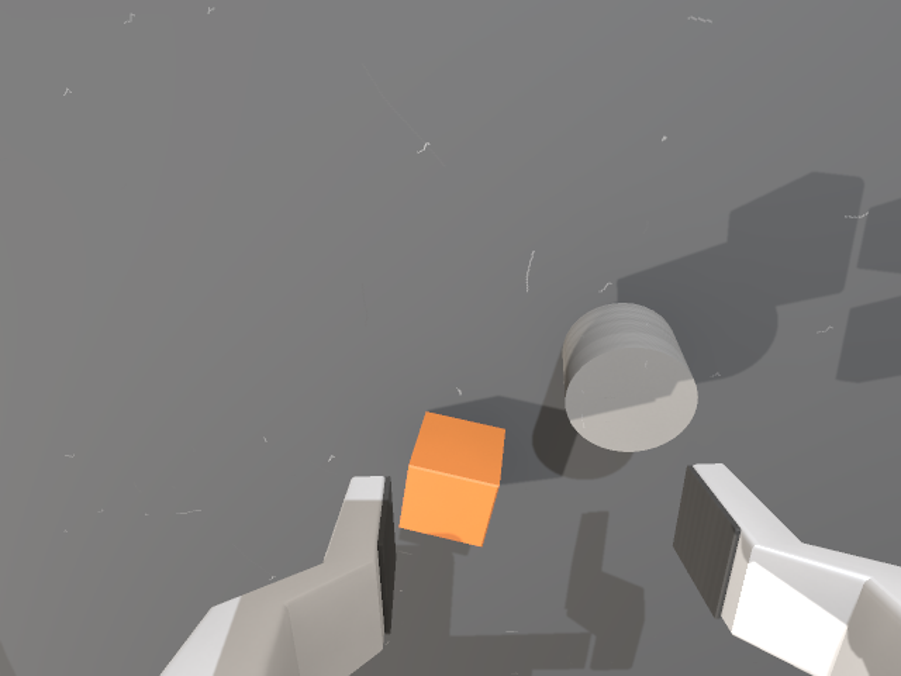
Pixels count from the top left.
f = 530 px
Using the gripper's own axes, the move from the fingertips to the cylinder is 27 mm right, 22 mm up and 25 mm forward.
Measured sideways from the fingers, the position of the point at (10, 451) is 212 mm left.
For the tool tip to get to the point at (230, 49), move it 77 mm left, 102 mm up and 63 mm forward.
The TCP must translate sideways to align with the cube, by 18 mm left.
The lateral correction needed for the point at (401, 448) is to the left.
